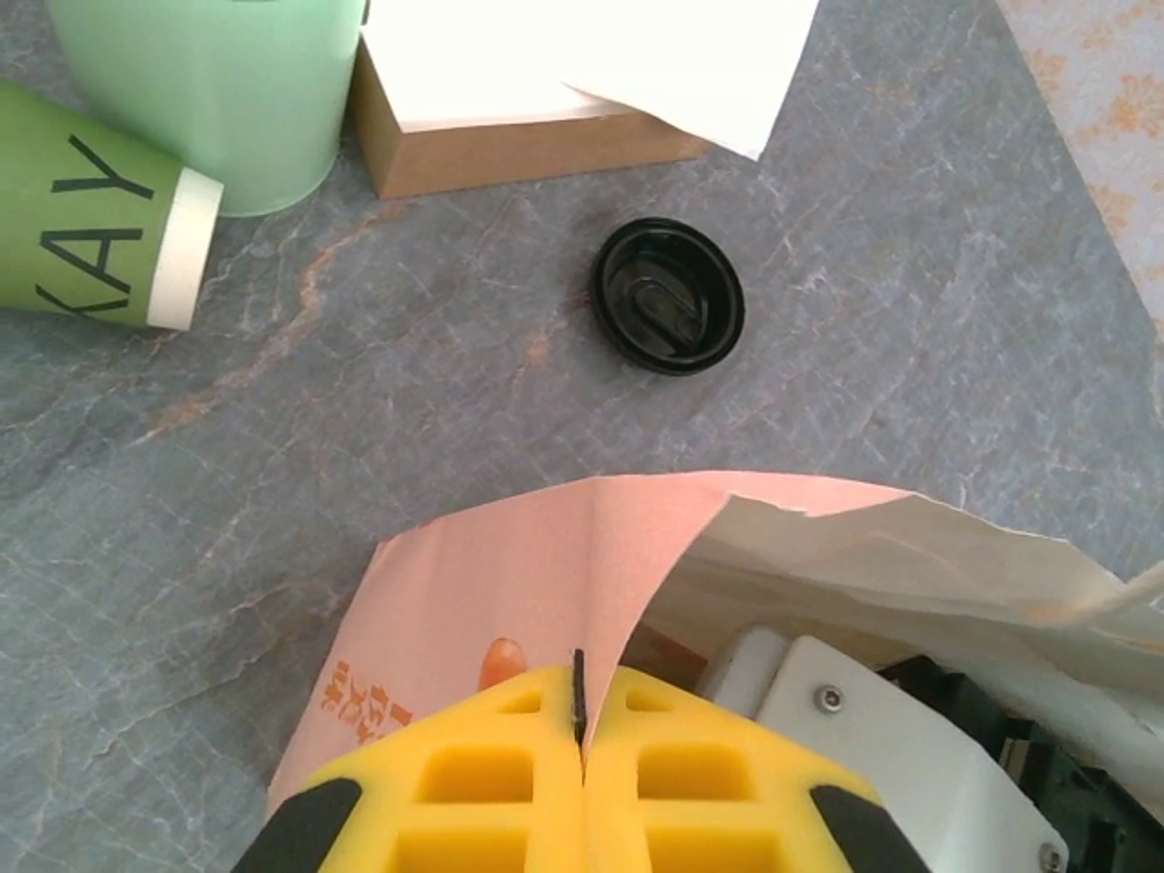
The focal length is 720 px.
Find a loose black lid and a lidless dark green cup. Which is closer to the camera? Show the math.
Loose black lid: pixel (670, 293), depth ≈ 40.7 cm
Lidless dark green cup: pixel (82, 228), depth ≈ 23.7 cm
Depths: 23.7 < 40.7
Answer: lidless dark green cup
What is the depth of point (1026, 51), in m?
0.672
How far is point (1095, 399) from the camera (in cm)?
56.5
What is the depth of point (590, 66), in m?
0.364
